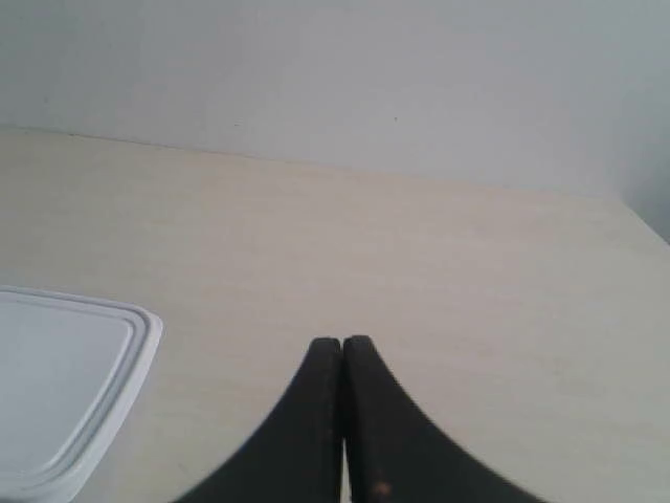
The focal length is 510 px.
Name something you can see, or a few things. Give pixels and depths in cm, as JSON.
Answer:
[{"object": "white container", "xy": [63, 389], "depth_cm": 27.8}]

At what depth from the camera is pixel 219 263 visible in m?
0.47

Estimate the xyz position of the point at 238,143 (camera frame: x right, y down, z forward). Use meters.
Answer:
(-0.128, -0.118, 0.693)

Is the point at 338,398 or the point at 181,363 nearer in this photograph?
the point at 338,398

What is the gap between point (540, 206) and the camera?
0.68 m

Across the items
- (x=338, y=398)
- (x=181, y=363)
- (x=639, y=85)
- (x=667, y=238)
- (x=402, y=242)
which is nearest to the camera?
(x=338, y=398)

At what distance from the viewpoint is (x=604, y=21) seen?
1.940 feet

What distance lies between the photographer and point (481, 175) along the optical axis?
70.2 cm

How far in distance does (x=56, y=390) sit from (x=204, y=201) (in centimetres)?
31.8

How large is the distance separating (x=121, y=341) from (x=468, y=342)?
0.26 metres

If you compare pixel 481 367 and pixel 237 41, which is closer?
pixel 481 367

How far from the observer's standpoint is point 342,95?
65.1 cm

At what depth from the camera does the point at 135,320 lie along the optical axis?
312 mm

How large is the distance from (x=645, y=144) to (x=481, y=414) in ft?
1.61

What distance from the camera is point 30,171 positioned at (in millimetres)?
588

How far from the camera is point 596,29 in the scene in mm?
596

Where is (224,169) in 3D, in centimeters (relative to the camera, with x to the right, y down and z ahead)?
(-13.8, -7.8, 65.2)

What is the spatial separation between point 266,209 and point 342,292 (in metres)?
0.17
